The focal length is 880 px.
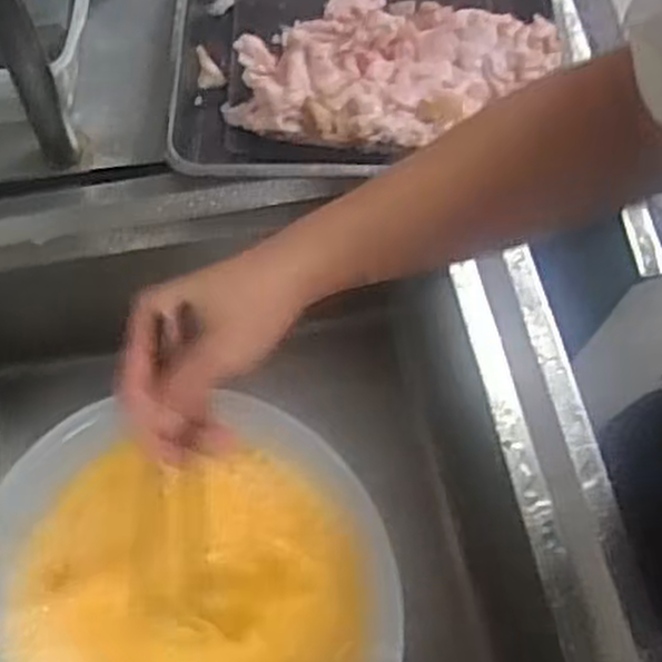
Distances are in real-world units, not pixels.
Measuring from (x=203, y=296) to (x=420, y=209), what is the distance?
0.456ft

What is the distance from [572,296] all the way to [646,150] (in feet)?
1.632

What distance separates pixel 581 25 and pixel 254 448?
692 millimetres

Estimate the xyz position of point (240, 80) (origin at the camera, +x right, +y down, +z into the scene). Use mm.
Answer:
(-91, -255, 869)

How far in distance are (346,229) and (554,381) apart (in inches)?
13.51

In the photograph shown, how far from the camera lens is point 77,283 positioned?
2.848 ft

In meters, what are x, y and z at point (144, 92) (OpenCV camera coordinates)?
(-0.206, -0.263, 0.937)

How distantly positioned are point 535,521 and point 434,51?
0.454 metres

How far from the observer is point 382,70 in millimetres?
876

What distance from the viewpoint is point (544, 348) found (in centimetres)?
81.7

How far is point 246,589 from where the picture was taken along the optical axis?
59.3 cm

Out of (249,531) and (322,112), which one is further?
(322,112)

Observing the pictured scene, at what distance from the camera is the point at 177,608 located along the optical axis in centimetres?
59.5

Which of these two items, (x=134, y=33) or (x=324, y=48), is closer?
(x=324, y=48)

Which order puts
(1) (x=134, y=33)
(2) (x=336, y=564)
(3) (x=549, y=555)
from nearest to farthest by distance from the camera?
(2) (x=336, y=564)
(3) (x=549, y=555)
(1) (x=134, y=33)

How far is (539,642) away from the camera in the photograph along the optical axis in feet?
3.205

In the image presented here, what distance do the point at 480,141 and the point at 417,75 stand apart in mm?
366

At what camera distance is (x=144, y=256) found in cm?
85.3

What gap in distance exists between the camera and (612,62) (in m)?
0.518

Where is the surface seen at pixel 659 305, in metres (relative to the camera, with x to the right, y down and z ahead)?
(0.349, -0.032, 1.005)

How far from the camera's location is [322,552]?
596mm

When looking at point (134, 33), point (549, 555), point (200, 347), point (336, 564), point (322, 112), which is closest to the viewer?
point (200, 347)

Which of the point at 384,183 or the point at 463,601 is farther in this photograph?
the point at 463,601
